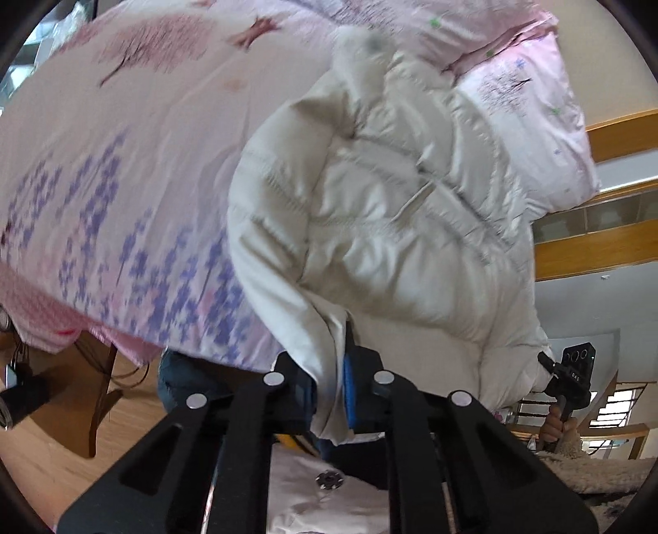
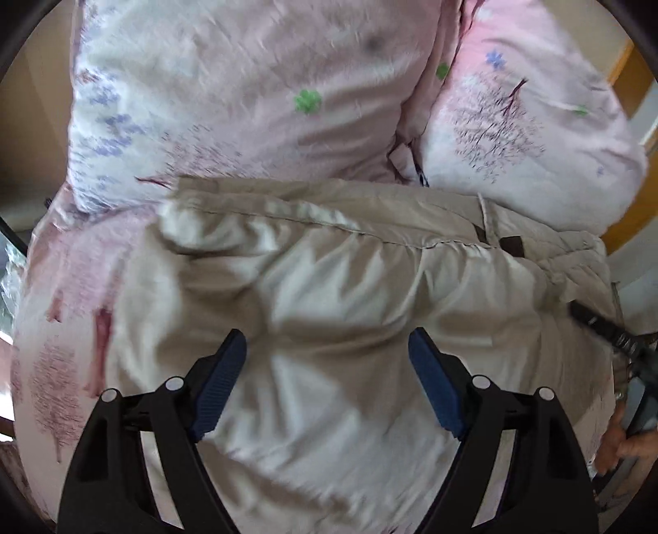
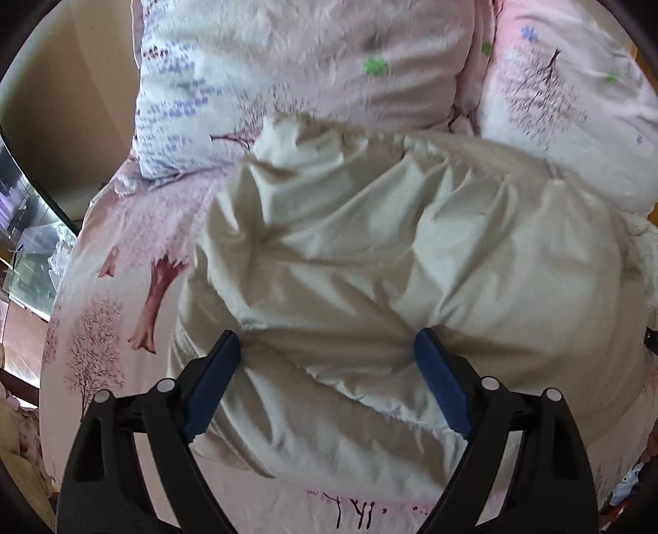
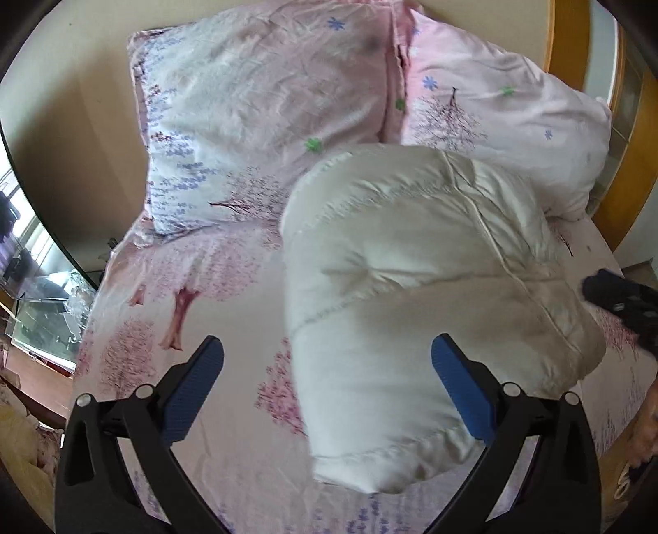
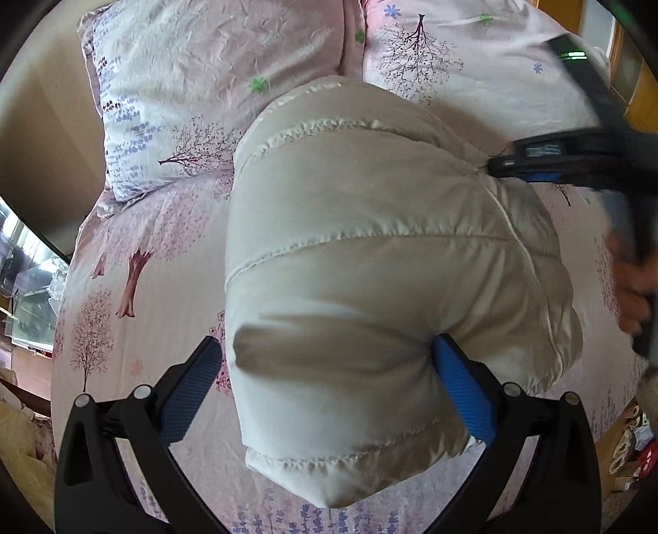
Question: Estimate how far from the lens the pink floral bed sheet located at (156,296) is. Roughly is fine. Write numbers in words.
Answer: Twenty-five centimetres

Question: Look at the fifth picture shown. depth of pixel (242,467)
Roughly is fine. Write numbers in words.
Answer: Sixteen centimetres

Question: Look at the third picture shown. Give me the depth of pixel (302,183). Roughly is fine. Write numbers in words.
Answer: Twelve centimetres

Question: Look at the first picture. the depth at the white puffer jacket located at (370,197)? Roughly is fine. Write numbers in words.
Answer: Fifteen centimetres

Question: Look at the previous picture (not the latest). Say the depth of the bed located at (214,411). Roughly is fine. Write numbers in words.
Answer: Twenty-two centimetres

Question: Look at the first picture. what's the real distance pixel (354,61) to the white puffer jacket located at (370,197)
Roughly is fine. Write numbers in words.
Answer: Sixteen centimetres

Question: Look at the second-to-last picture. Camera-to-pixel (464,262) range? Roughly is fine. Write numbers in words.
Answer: Sixteen centimetres

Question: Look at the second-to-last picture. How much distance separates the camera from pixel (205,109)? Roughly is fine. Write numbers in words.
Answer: Twenty-eight centimetres

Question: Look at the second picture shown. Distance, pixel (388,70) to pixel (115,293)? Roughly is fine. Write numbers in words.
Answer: Thirty-five centimetres

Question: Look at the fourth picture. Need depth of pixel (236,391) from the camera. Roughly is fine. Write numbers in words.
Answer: Twenty-four centimetres

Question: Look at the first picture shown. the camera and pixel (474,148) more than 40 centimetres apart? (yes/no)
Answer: No

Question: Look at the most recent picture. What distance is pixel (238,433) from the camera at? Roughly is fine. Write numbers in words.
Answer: Eighteen centimetres

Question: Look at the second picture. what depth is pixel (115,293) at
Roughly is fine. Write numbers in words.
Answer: Nineteen centimetres

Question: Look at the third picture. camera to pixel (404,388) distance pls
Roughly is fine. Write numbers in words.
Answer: Ten centimetres

